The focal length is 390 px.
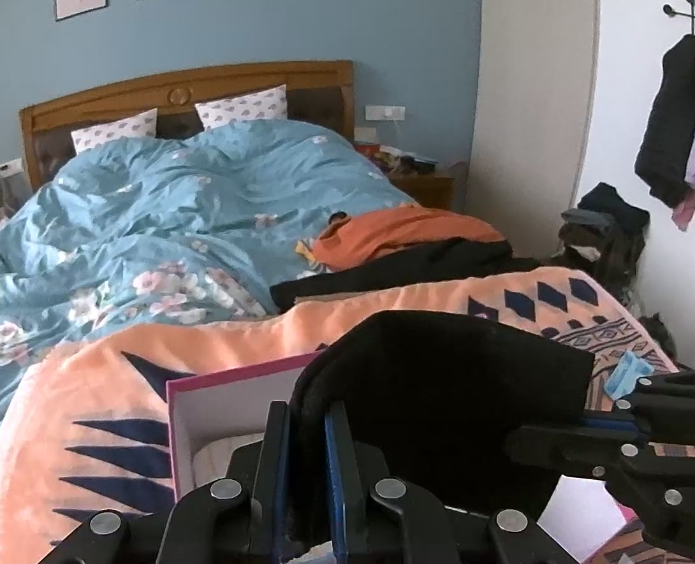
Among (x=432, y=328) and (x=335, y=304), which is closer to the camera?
(x=432, y=328)

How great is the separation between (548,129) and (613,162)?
0.410 m

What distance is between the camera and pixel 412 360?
0.130 meters

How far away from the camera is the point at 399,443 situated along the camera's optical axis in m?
0.132

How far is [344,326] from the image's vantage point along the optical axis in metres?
0.474

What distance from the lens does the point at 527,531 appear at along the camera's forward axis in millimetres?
60

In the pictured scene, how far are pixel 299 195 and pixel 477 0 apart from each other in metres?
1.785

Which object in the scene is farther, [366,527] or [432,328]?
[432,328]

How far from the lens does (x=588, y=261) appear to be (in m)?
1.346

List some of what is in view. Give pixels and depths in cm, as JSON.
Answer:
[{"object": "blue floral duvet", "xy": [153, 220], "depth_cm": 89.0}, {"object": "black fabric pouch", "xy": [440, 386], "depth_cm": 13.3}]

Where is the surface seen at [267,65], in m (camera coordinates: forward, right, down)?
(1.570, -0.336, -0.993)

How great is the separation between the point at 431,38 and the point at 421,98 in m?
0.358

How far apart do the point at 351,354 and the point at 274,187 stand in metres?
1.106

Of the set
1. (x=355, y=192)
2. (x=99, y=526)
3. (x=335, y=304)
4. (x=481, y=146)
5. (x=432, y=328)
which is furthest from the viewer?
(x=481, y=146)

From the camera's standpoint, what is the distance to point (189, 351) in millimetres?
427

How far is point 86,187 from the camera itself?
1.121 m

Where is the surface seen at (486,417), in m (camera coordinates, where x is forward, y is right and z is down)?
(0.137, 0.054, 0.050)

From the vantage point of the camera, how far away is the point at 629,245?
125.0 centimetres
